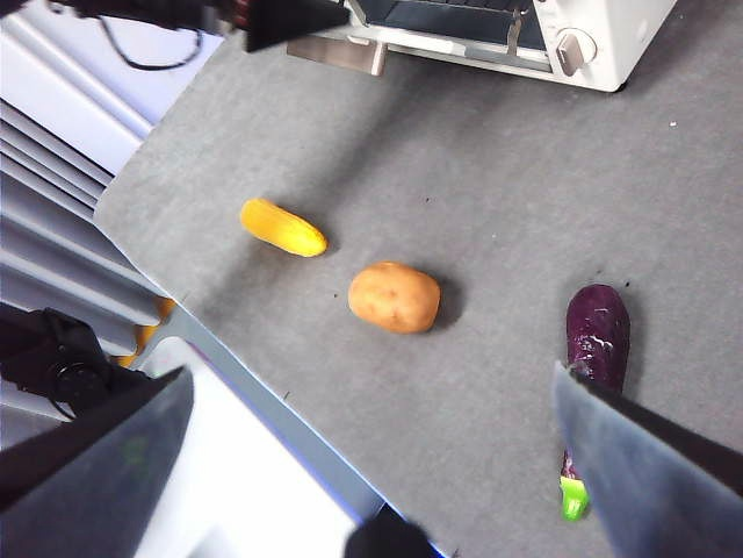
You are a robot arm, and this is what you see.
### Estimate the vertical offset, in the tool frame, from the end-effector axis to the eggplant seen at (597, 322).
3.8 in down

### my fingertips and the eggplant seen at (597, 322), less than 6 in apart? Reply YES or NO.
NO

